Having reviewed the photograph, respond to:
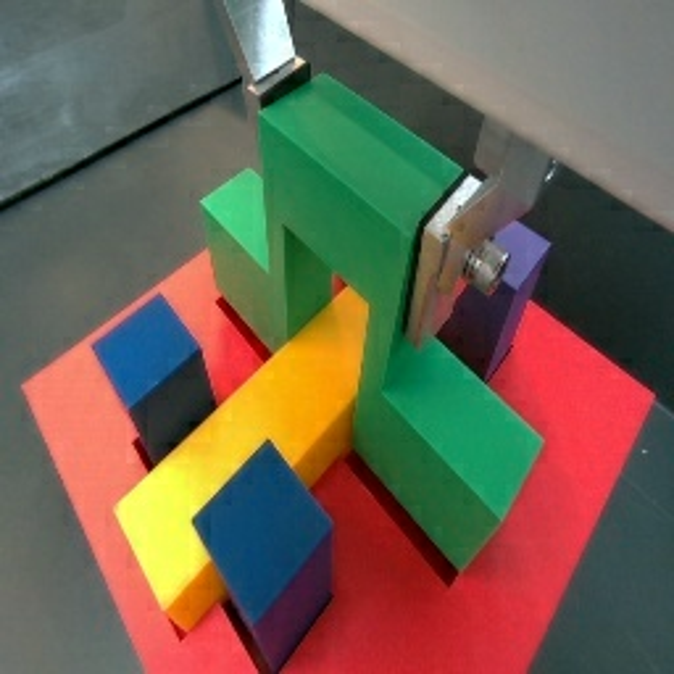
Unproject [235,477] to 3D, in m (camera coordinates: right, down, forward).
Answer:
(-0.029, 0.033, 0.127)

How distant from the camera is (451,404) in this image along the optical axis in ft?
0.47

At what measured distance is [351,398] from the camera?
0.17 meters

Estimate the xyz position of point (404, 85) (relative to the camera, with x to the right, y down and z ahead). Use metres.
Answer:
(0.061, -0.155, 0.337)

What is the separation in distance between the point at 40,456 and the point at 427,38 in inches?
11.04

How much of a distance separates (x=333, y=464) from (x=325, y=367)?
0.04 m

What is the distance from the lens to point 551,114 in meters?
0.06

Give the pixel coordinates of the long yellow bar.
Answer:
(267, 435)

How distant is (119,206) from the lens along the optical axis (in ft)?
1.20

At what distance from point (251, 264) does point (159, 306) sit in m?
0.04

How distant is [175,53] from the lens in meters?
0.44

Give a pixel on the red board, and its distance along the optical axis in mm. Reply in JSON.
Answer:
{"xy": [80, 398], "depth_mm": 205}

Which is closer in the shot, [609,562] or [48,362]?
[609,562]

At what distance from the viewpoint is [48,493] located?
0.24 m

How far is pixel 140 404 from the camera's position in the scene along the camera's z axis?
143 mm

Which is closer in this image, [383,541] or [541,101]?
[541,101]

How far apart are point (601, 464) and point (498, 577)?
0.224 ft

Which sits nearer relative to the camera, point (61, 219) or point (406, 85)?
point (406, 85)

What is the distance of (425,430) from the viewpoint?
13.7cm
